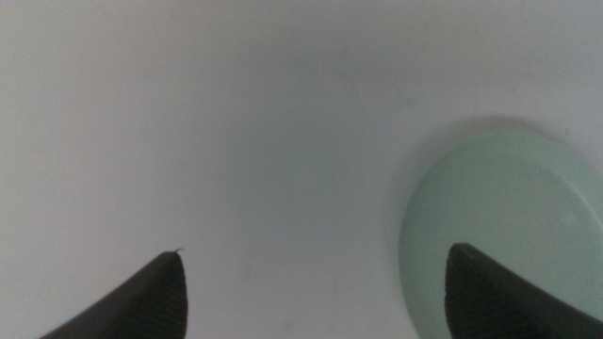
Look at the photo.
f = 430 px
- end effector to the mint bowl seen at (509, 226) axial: 17.0 cm
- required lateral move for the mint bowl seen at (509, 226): right
